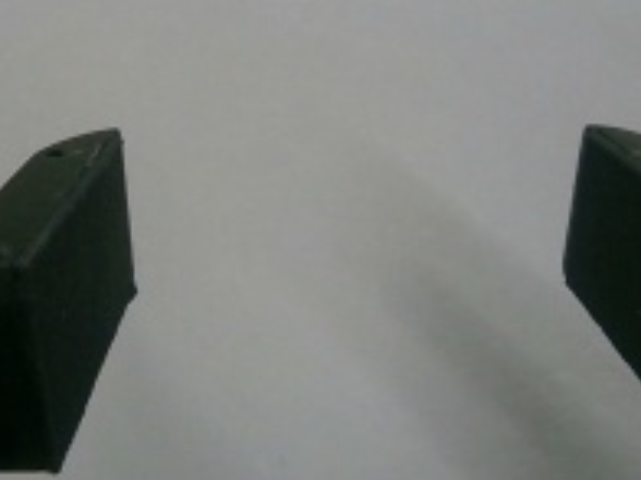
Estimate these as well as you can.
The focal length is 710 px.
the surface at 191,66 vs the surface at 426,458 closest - the surface at 426,458
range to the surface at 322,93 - 8 inches
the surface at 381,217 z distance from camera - 7 inches
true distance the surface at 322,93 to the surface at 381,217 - 2 inches
